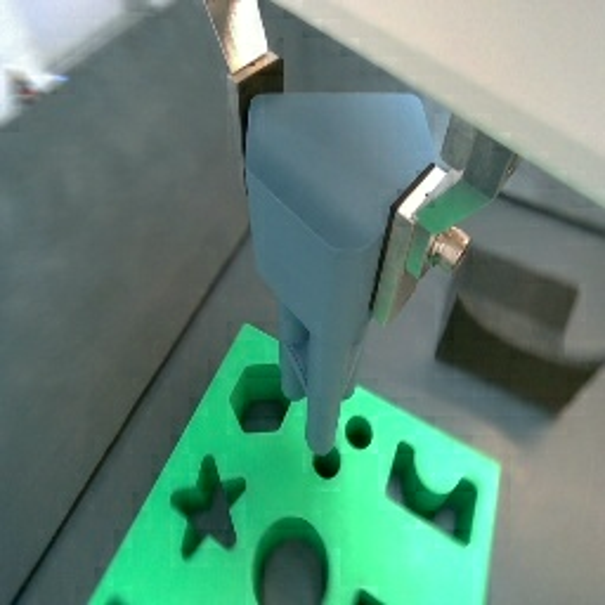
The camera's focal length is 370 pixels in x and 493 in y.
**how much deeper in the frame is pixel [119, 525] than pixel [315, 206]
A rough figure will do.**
188 mm.

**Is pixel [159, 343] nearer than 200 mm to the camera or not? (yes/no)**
No.

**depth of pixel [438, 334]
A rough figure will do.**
398 mm.

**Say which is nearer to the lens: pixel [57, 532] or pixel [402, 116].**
Pixel [402, 116].

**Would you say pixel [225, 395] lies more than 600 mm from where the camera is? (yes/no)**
No.

